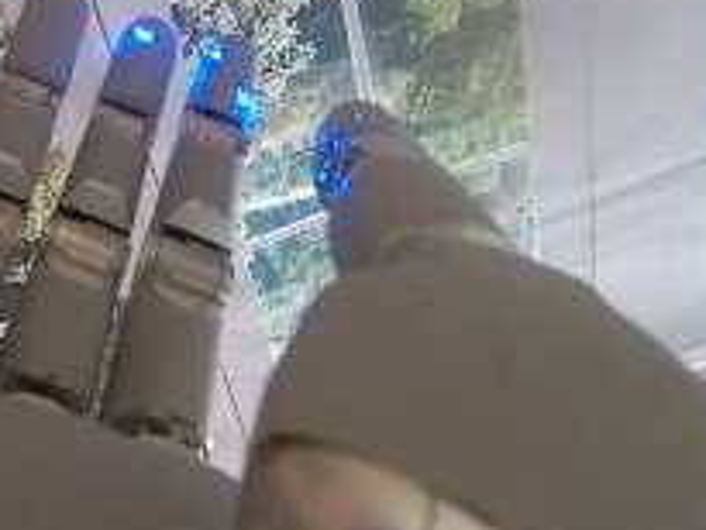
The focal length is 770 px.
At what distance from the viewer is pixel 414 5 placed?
0.537m

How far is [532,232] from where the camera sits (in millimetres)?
678

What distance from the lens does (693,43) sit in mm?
628

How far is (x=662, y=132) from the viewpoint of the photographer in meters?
0.665

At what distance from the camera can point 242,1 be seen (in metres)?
0.492

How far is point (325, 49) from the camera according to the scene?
530 mm

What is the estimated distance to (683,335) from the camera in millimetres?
798

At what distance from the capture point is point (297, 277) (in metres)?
0.626

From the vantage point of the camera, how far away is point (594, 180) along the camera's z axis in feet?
2.192
